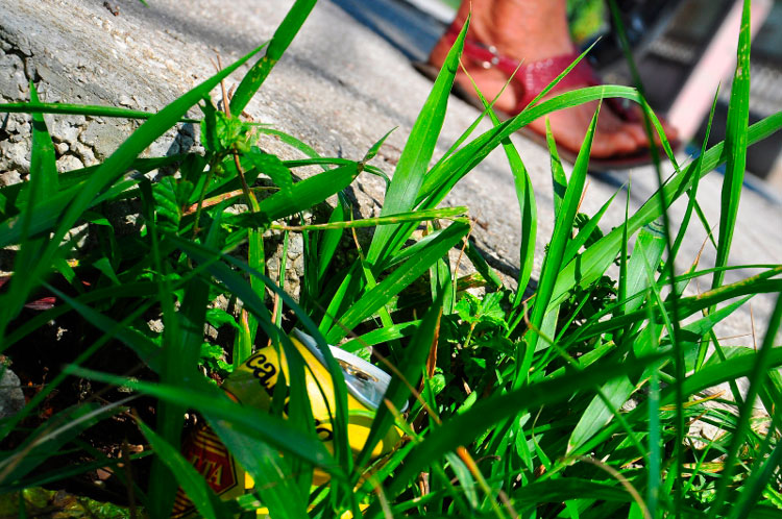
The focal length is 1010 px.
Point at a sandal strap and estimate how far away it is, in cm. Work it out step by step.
Pixel: (529, 70)
Endpoints: (445, 34), (597, 84)
Apparent size = √((597 − 445)² + (84 − 34)²) = 160 px
True size ≈ 15.1 cm
Depth = focal length × true size ÷ apparent size = 1010 × 15.1 ÷ 160 = 95.3 cm
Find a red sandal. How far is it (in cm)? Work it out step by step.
Pixel: (537, 84)
Endpoints: (445, 36), (650, 153)
Apparent size = √((650 − 445)² + (153 − 36)²) = 236 px
True size ≈ 22.1 cm
Depth = focal length × true size ÷ apparent size = 1010 × 22.1 ÷ 236 = 94.6 cm
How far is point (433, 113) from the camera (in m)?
0.441
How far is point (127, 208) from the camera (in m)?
0.436
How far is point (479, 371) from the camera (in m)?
0.431
